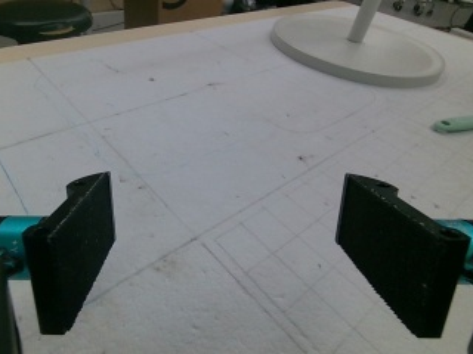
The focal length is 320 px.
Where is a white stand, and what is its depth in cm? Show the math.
Position in the image: (380, 58)
Edges: (281, 19), (442, 59)
Span in the image = √((442 − 281)² + (59 − 19)²) = 166 px
Actual span ≈ 20.4 cm
Depth = focal length × actual span / span in the image = 320 × 20.4 / 166 = 39.3 cm
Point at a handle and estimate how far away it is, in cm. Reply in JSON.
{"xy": [454, 124], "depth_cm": 28.1}
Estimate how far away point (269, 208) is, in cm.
19.0
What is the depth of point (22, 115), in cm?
23.6
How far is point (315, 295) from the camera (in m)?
0.150
